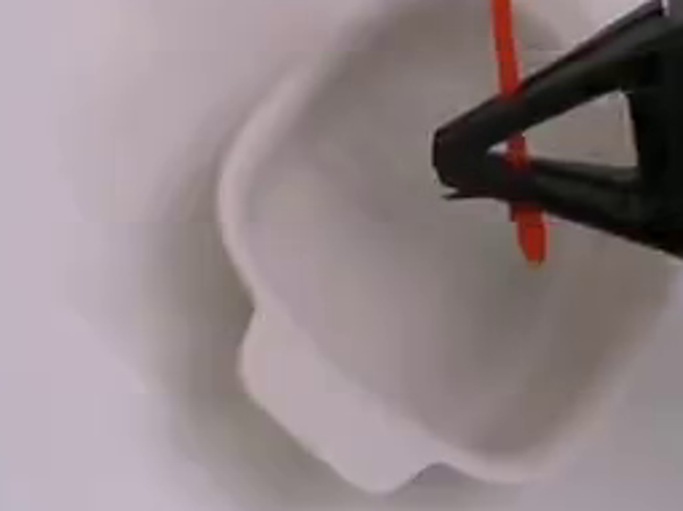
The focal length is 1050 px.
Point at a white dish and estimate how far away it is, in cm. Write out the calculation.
Location: (408, 349)
Edges: (290, 75), (550, 464)
Apparent span = √((550 − 290)² + (464 − 75)²) = 468 px
Actual span ≈ 14.6 cm
Distance from the camera = focal length × actual span ÷ apparent span = 1050 × 14.6 ÷ 468 = 32.8 cm
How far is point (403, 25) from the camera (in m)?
0.396
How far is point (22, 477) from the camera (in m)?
0.272
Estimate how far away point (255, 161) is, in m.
0.315
